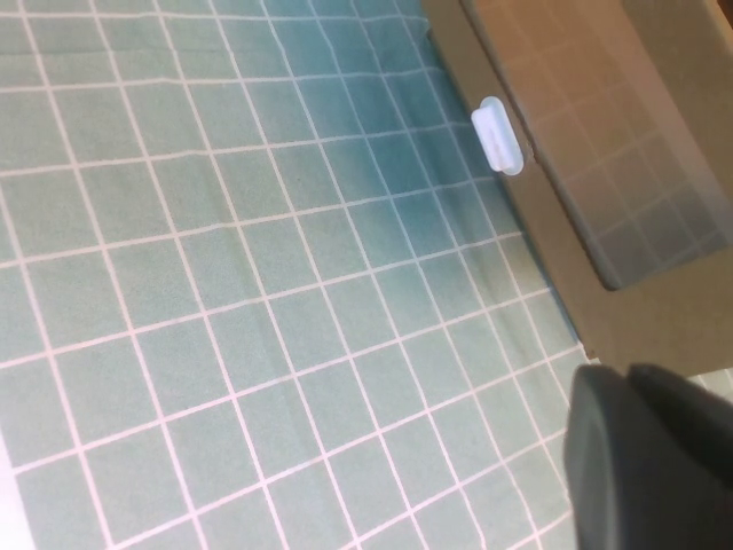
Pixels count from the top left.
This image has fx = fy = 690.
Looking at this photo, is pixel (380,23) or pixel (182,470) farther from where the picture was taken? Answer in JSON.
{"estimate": "pixel (380,23)"}

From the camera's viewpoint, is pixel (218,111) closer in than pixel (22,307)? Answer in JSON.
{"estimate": false}

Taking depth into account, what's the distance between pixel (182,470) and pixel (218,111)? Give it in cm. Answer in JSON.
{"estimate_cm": 21.9}

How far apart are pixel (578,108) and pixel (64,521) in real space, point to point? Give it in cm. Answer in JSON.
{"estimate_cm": 29.5}

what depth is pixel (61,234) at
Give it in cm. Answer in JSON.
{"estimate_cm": 35.7}

